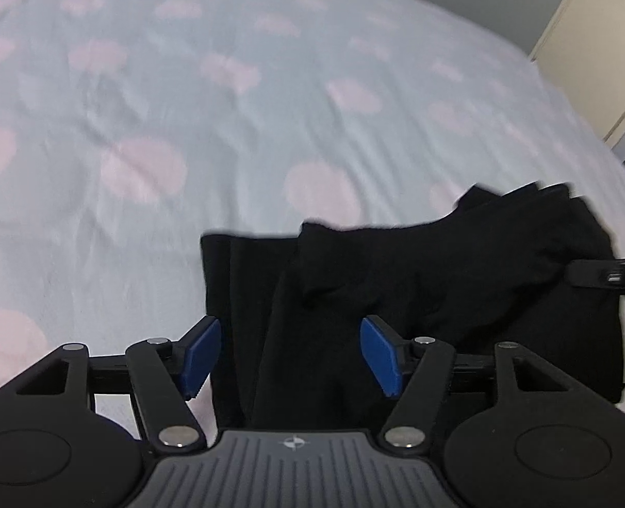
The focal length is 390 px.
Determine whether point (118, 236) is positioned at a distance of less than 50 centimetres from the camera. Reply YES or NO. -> YES.
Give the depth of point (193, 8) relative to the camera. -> Approximately 0.464 metres.
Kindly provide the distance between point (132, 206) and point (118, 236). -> Approximately 0.028 metres.
